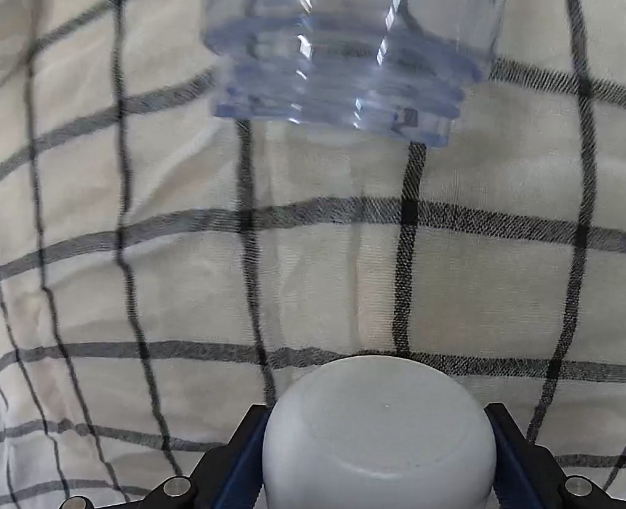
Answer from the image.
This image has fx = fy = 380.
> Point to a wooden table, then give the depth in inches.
This image doesn't seem to have a wooden table in it.
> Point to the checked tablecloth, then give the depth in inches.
x=310, y=273, 4.7in
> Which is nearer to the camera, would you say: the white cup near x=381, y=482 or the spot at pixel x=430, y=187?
the white cup near x=381, y=482
